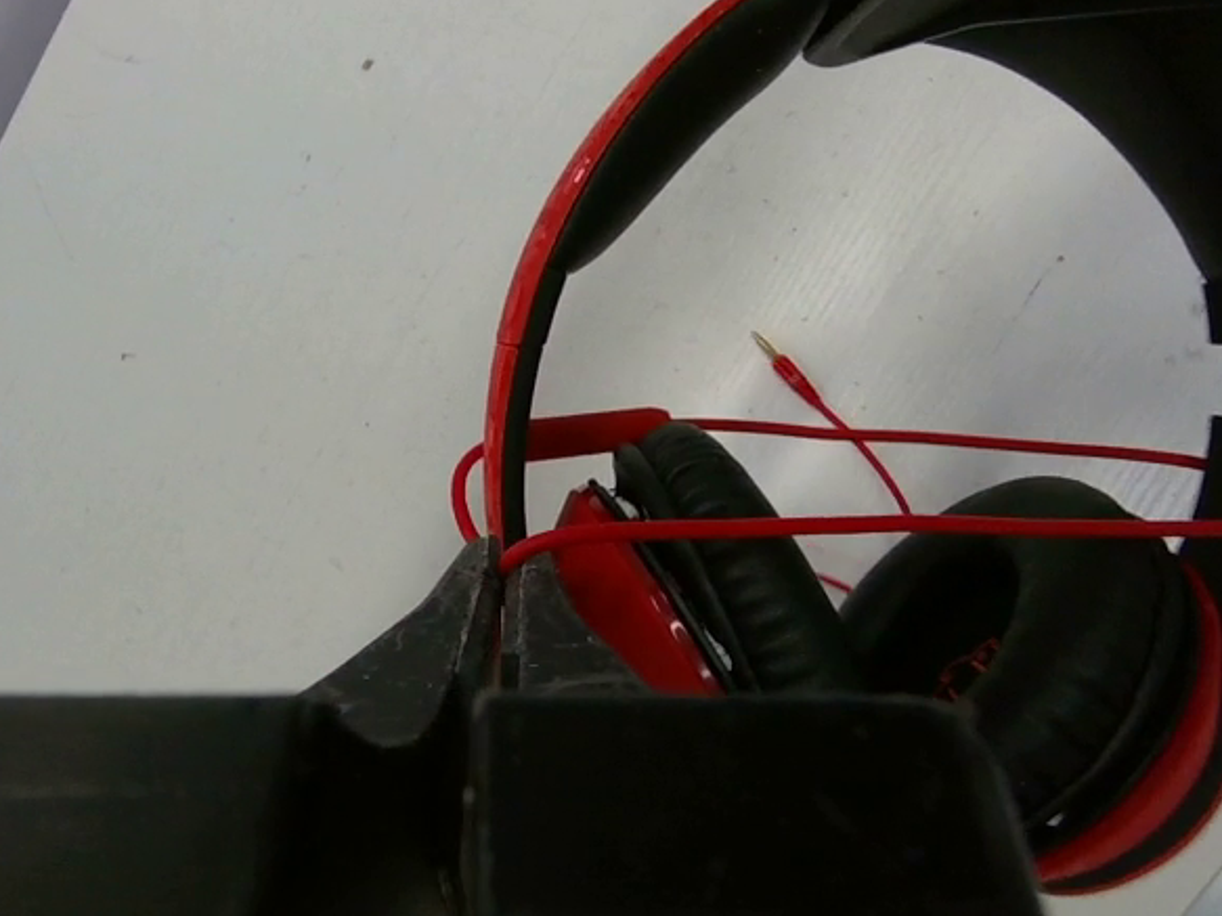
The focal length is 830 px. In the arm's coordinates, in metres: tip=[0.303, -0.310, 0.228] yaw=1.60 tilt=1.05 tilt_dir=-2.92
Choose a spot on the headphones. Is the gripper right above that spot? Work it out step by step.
Headphones: pixel (554, 233)
Going straight down, the gripper lands at: (510, 563)
Offset right in the image ≈ 0.013 m
Offset up in the image ≈ 0.056 m
Image right, in the arm's axes = (cos(yaw), sin(yaw)) = (cos(1.60), sin(1.60)) = (-0.029, 1.000)
Image up, in the arm's axes = (-sin(yaw), cos(yaw)) = (-1.000, -0.029)
Move = offset right × image right + offset up × image up = 0.013 × (-0.029, 1.000) + 0.056 × (-1.000, -0.029) = (-0.056, 0.011) m
Goal = tip + move = (0.303, -0.310) + (-0.056, 0.011) = (0.247, -0.299) m
Length of the move = √((-0.056)² + 0.011²) = 0.057 m
Lined up (within 0.02 m)? 0.057 ≥ 0.02, so no
